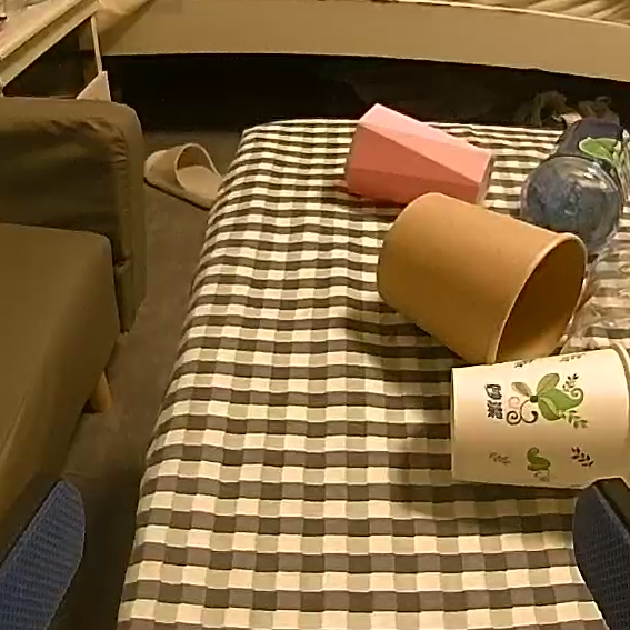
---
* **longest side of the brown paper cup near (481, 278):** 11.2 centimetres
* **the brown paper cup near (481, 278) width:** 7.6 centimetres
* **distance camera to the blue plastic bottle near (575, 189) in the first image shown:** 43.3 centimetres
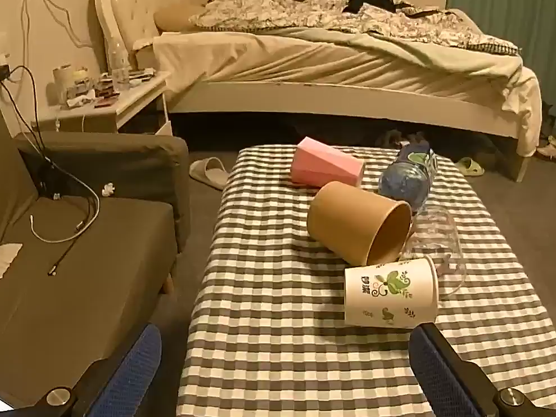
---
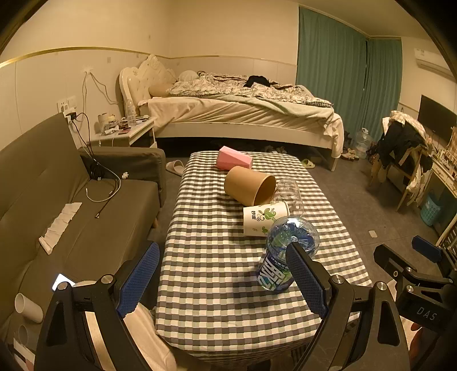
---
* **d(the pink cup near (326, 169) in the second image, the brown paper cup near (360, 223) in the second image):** 15.9 centimetres
